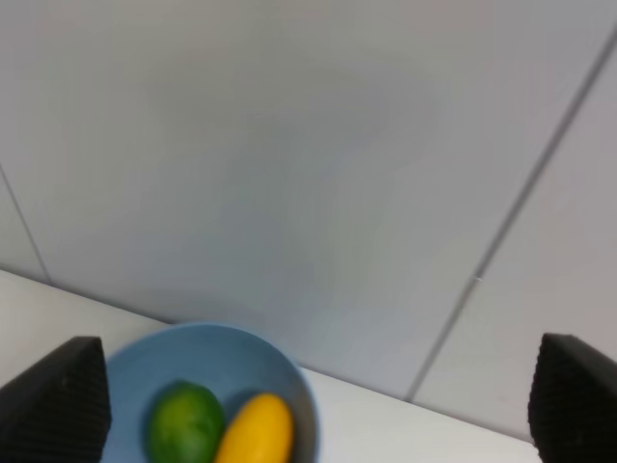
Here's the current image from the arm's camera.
measured depth of the bowl @ 207,362: 20 inches
the point at 469,234 depth: 14 inches
deeper object, the point at 111,133 vs the point at 149,244: the point at 149,244
distance camera to the point at 217,256: 18 inches
camera range to the point at 352,372: 21 inches
